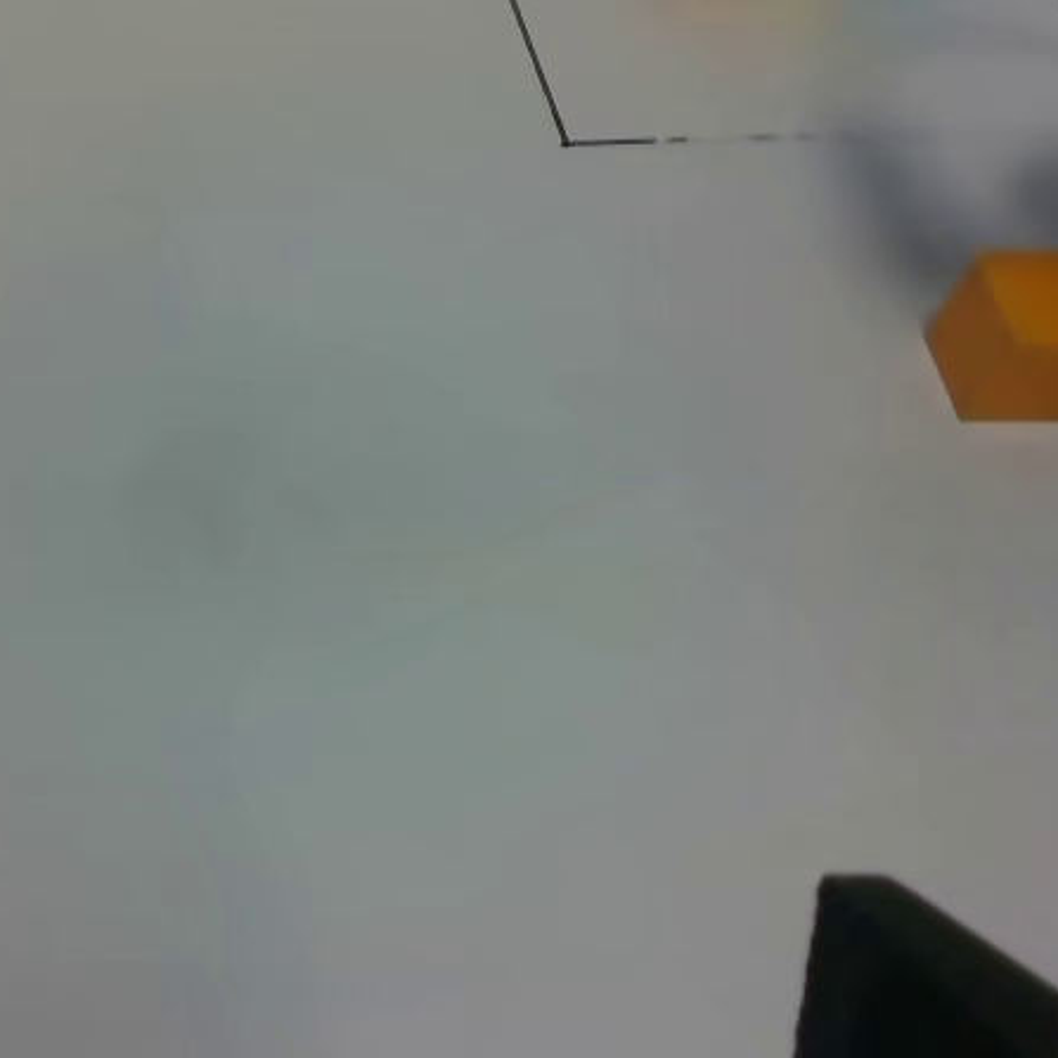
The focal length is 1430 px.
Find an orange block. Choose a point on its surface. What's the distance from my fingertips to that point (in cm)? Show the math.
Where the fingertips would meet: pixel (364, 924), depth ~ 12.4 cm
Orange block: pixel (1000, 339), depth ~ 43.5 cm
Forward = object depth - fingertip depth = 43.5 - 12.4 = 31.1 cm
Right of the fingertips ~ 19.9 cm
Down from the fingertips ~ -10.1 cm
Total distance = sqrt(forward**2 + right**2 + down**2) = sqrt(31.1**2 + 19.9**2 + (-10.1)**2) = 38.3 cm
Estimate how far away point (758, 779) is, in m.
0.36
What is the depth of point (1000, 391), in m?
0.44
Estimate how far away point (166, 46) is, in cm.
52.9
